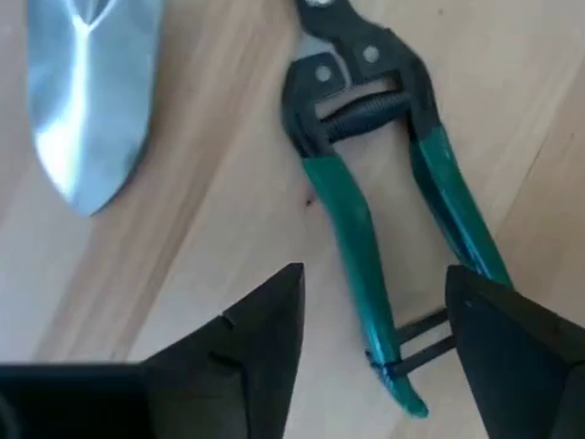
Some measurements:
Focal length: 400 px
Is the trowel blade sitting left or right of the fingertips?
Left
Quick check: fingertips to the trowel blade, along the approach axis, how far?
12 mm
